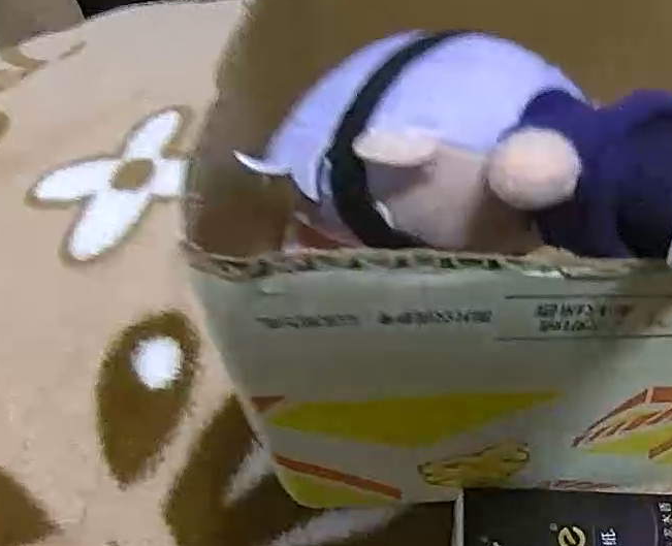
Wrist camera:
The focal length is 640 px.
depth to the spot at pixel column 27, row 427: 7.8 inches
more distant: the spot at pixel column 304, row 370 or the spot at pixel column 643, row 446: the spot at pixel column 643, row 446
the spot at pixel column 579, row 502 range from camera: 5.8 inches
the spot at pixel column 555, row 336 camera distance: 3.9 inches
sensor-to-spot at pixel column 610, row 381 distance: 4.4 inches
viewer distance to the spot at pixel column 602, row 531: 5.5 inches
